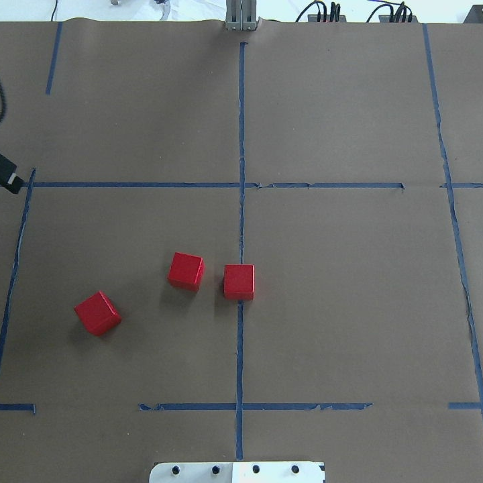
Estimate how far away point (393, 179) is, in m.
0.90
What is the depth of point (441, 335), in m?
0.80
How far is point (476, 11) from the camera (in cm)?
110.6
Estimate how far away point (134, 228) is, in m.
0.86
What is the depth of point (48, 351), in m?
0.79
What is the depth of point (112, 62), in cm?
99.5
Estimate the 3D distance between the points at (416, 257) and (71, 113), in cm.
73.0
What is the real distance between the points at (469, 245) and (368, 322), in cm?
24.2
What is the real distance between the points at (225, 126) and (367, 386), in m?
0.56
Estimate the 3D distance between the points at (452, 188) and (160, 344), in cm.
61.4
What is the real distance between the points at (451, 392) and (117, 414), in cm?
54.1
